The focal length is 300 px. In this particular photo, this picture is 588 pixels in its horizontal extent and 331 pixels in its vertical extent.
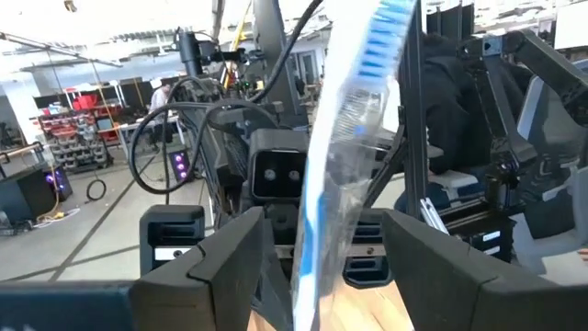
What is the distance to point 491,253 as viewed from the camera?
68.0 centimetres

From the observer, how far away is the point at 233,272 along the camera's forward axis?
0.072 metres

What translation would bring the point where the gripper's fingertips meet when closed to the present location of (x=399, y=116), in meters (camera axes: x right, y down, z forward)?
(0.173, -0.112, 0.421)

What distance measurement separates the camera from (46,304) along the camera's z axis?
3.5 centimetres

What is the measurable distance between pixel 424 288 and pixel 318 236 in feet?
0.148

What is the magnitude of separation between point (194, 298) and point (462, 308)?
55mm

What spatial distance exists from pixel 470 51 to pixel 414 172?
0.920 feet

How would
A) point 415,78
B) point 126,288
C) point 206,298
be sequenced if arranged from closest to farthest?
1. point 126,288
2. point 206,298
3. point 415,78

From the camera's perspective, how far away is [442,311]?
70mm

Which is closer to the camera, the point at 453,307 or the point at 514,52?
the point at 453,307

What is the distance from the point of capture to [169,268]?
0.063m

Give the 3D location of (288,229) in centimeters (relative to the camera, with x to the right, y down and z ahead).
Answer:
(-0.7, 4.9, 24.1)

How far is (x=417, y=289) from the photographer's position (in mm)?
82

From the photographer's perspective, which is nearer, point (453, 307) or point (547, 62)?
point (453, 307)

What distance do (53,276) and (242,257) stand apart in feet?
11.052

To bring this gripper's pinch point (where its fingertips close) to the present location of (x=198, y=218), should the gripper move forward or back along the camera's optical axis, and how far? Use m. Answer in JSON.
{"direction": "forward", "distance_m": 0.112}

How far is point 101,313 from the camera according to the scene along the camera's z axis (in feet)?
0.117

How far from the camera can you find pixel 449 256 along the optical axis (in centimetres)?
6.9

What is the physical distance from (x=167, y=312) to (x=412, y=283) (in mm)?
67

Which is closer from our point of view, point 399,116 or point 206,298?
point 206,298

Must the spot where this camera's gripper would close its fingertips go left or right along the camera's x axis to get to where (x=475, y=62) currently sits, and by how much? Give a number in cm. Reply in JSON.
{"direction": "right", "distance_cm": 35.1}

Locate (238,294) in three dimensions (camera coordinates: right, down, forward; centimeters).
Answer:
(-1.5, 3.3, 7.7)

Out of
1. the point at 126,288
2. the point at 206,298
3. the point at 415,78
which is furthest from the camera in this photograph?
the point at 415,78

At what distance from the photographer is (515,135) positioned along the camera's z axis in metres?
0.591

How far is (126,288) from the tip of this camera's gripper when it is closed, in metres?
0.081

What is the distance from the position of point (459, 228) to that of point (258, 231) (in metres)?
0.681

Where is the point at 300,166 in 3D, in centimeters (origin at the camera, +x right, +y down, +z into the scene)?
(0.3, -0.1, 23.6)
